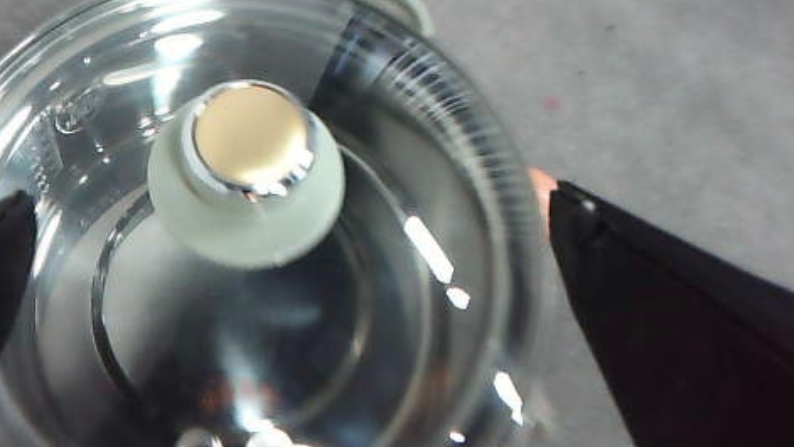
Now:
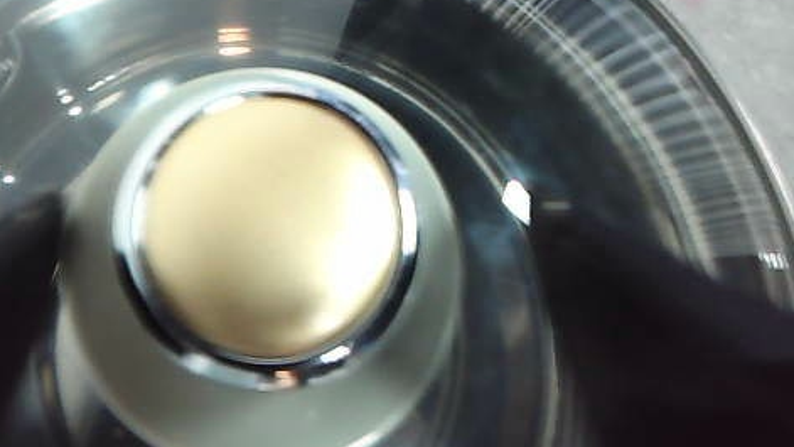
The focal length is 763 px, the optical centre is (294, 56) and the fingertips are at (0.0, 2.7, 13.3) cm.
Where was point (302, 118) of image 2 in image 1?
[273, 97]
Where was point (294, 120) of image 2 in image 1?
[266, 102]
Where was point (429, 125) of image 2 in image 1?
[361, 170]
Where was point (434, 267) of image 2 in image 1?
[324, 175]
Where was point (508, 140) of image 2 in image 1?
[406, 182]
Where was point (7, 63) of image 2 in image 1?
[95, 103]
